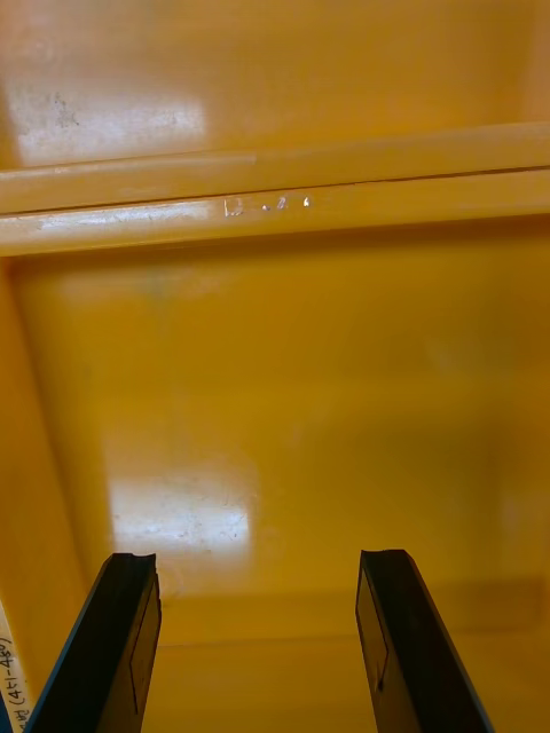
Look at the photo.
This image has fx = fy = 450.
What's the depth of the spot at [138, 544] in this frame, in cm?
28.9 centimetres or so.

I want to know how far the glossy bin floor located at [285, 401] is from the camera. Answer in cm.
About 25.6 centimetres.

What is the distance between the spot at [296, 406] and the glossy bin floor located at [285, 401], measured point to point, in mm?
About 7 millimetres apart.

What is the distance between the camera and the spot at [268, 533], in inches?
11.1 inches or so.

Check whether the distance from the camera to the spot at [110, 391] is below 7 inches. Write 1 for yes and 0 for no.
0

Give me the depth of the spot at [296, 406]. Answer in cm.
25.7 centimetres, roughly.

